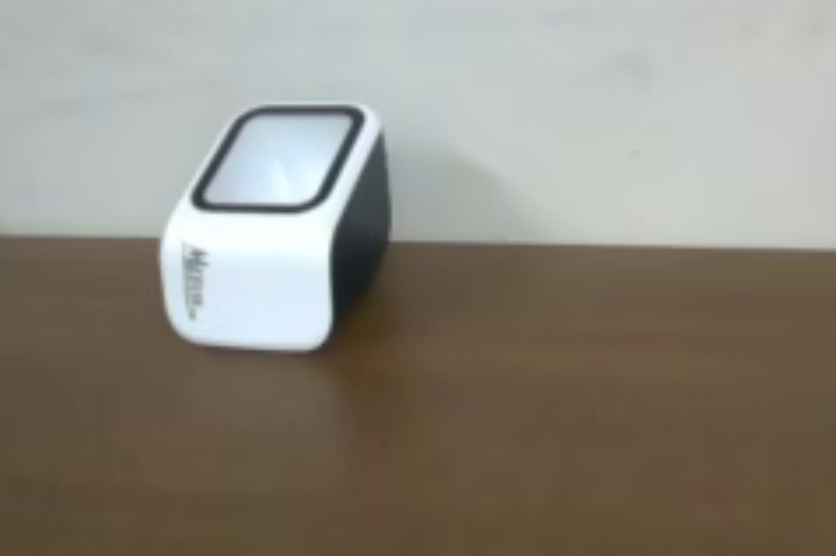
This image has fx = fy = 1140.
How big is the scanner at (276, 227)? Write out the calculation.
Actual size ≈ 11.9 cm
Edges: (166, 227), (390, 227)
Size in pixels = 390 − 166 = 224 px
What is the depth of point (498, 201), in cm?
64.4
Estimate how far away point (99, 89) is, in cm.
67.9
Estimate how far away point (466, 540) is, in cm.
41.2
